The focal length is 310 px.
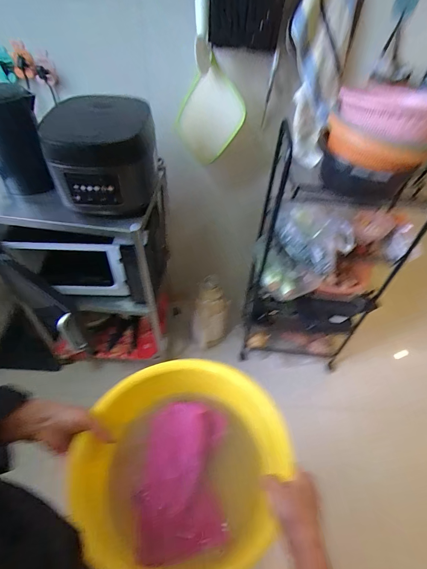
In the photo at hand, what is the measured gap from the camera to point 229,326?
149.2 cm

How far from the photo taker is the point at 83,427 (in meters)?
0.446

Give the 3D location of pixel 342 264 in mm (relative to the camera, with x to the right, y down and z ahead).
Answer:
(462, -71, 1099)

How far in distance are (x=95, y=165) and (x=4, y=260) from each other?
1.632ft

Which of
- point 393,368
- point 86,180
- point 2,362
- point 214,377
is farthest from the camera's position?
point 393,368

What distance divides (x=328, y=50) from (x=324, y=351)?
1.105 metres

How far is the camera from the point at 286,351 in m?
1.409

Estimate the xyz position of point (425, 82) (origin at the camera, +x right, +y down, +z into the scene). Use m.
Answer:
(0.569, -0.540, 0.821)

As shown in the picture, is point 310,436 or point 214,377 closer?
point 214,377

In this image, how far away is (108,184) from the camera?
27.77 inches

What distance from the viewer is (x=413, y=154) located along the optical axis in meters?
0.702

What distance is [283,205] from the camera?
953mm

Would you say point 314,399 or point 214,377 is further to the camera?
point 314,399

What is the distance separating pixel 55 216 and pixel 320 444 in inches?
54.53

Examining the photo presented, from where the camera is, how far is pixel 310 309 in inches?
48.80

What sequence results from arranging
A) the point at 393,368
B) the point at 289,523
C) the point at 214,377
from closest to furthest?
1. the point at 289,523
2. the point at 214,377
3. the point at 393,368

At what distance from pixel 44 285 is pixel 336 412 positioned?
128.6 cm

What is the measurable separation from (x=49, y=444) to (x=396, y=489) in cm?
193.7

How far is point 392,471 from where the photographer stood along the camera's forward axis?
1690 millimetres

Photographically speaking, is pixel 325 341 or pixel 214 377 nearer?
pixel 214 377

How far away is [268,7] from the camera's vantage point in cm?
76.5

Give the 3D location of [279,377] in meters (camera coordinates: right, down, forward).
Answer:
(0.305, 0.427, 1.409)

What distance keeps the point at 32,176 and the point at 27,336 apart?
658mm
